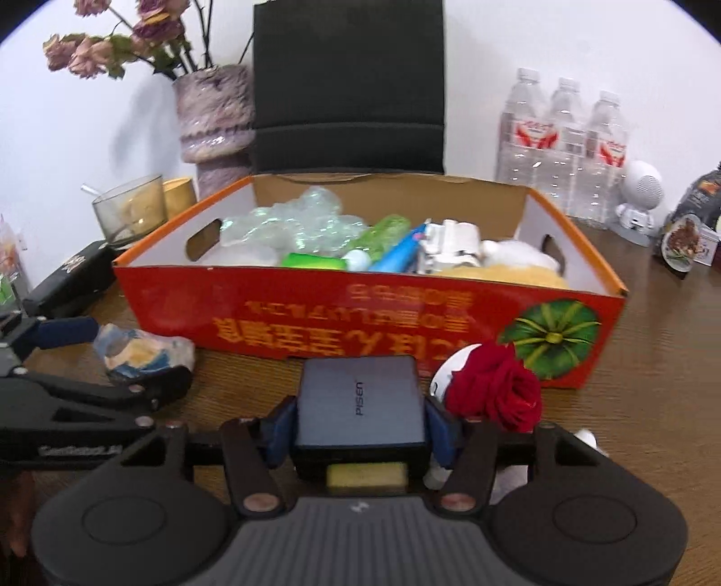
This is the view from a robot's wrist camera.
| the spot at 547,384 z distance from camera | 17.8cm |
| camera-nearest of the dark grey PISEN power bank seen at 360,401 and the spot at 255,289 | The dark grey PISEN power bank seen at 360,401 |
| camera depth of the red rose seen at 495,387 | 13.0cm |
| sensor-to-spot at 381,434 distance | 11.0cm |
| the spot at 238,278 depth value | 17.3cm |
